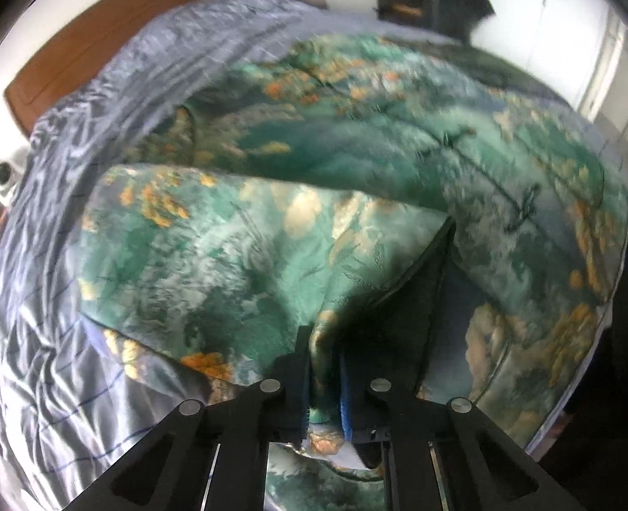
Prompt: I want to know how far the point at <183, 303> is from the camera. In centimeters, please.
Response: 14.1

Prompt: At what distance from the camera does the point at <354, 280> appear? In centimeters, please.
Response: 11.3

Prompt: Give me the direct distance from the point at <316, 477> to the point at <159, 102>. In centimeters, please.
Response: 61.3

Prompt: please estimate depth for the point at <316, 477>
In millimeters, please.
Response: 104

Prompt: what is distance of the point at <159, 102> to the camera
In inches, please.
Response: 15.8

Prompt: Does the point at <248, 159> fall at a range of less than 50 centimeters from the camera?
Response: Yes.

